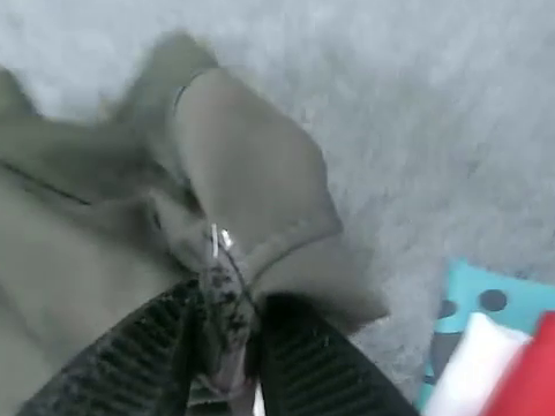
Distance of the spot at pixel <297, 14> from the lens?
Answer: I'd estimate 19.7cm.
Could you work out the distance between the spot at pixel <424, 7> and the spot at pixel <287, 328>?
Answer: 14.5cm
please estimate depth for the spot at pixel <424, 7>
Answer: I'd estimate 20.1cm.
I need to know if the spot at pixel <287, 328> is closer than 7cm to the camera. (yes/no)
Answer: No.
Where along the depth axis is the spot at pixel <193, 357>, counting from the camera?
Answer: Around 11.5cm.
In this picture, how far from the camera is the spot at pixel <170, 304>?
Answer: That's 11.5cm.
